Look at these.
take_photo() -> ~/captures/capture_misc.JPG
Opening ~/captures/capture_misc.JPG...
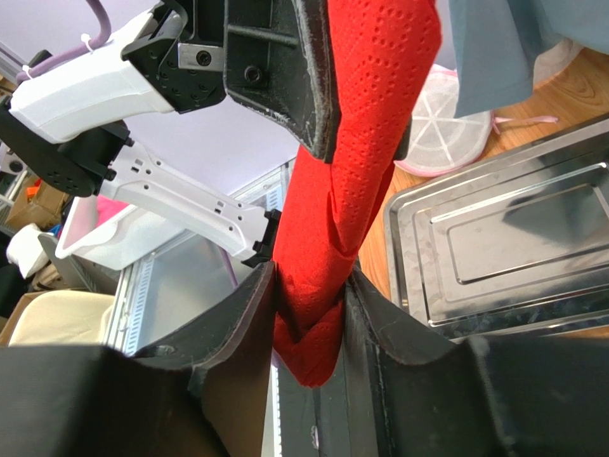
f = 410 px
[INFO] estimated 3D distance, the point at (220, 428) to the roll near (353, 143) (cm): 6.5
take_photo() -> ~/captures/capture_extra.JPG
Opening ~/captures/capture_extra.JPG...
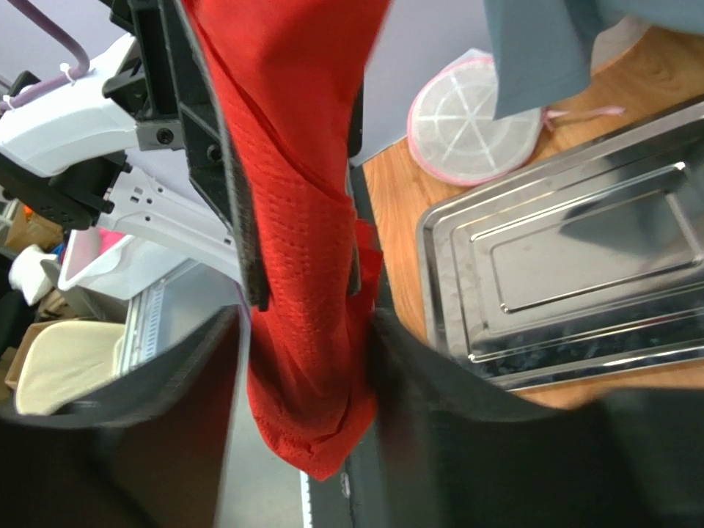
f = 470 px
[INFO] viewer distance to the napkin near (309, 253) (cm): 8.6
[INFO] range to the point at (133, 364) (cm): 91.4
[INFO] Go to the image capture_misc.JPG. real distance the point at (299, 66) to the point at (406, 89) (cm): 4.2
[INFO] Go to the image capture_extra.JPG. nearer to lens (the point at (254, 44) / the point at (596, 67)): point at (254, 44)
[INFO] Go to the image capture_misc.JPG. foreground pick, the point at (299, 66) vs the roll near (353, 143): roll near (353, 143)
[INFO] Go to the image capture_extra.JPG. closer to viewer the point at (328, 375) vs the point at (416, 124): point at (328, 375)
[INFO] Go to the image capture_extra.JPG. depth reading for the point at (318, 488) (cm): 55.2
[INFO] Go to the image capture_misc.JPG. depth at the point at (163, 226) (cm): 92.8
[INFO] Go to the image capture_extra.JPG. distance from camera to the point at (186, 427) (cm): 8.4
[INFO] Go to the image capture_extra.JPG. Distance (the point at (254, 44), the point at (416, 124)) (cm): 59.2
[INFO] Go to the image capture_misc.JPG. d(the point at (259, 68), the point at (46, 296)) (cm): 151.7
